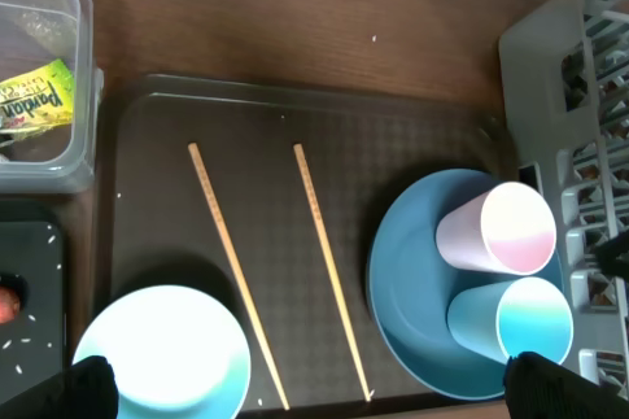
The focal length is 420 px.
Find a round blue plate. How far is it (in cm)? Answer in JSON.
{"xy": [415, 283], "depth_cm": 40.2}
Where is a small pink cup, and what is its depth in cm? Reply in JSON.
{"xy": [496, 232], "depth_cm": 36.3}
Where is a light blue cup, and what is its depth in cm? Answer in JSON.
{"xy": [510, 317], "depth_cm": 37.1}
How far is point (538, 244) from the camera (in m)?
0.35
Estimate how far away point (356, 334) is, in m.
0.38
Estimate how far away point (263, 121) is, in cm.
38.5
